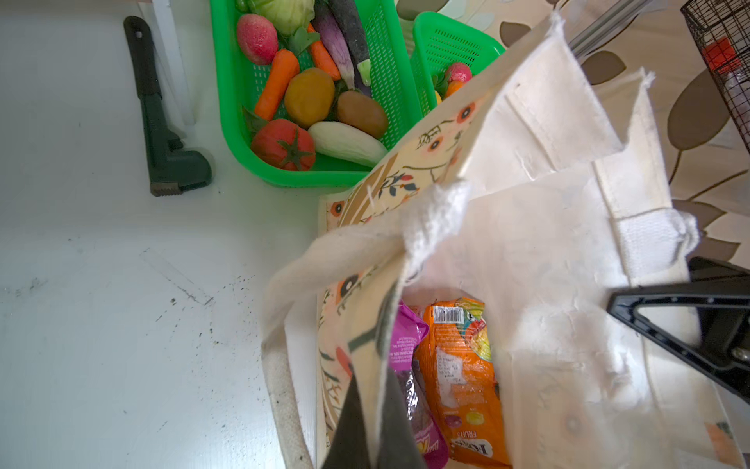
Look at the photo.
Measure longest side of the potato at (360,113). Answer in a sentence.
Judging from the image, the potato at (360,113) is about 3.2 in long.
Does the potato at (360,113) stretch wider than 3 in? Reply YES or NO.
NO.
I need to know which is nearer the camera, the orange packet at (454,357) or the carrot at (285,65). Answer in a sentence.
Of the orange packet at (454,357) and the carrot at (285,65), nearest the camera position is the orange packet.
